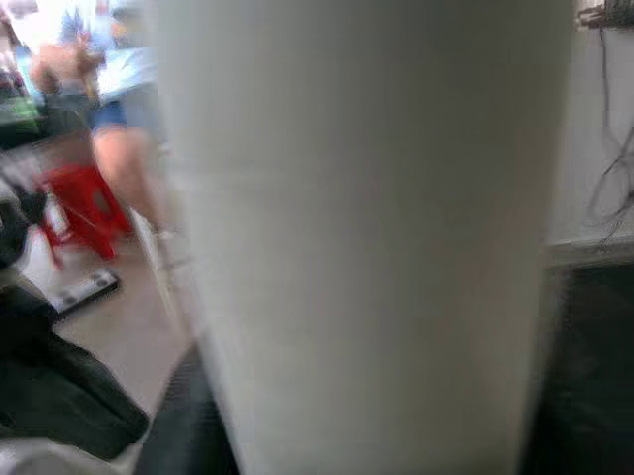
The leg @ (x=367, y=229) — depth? 4.9 cm, roughly.
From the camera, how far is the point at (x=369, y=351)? Its depth is about 5.6 cm.
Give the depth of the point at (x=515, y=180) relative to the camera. It's 4.9 cm away.
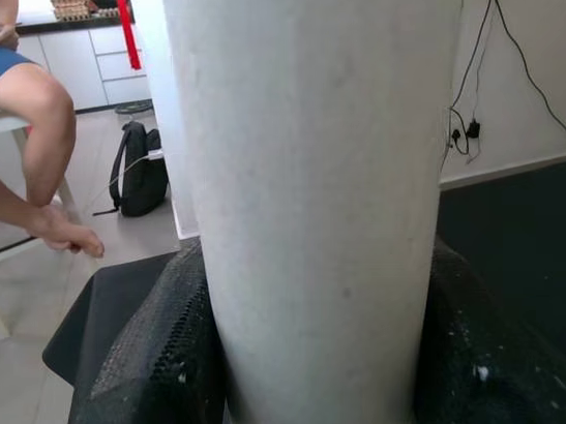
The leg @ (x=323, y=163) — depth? 5.1 cm, roughly.
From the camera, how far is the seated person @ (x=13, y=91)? Its depth is about 93.6 cm.
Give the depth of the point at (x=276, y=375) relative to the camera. It's 6.2 cm away.
